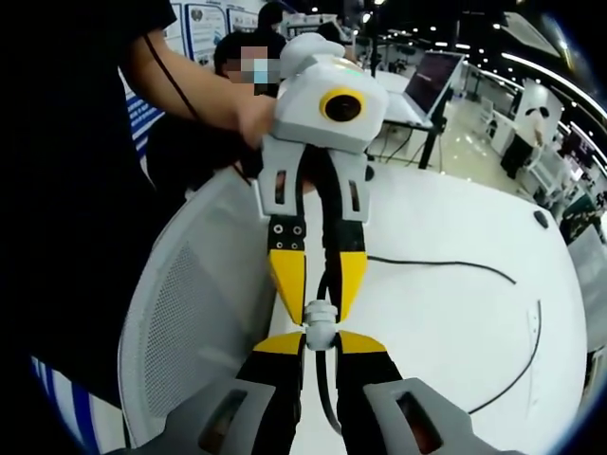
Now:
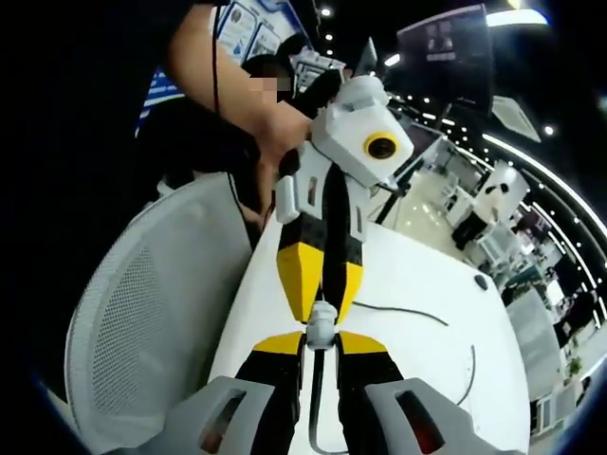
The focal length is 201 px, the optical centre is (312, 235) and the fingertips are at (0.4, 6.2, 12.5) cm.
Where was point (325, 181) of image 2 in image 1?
[299, 168]
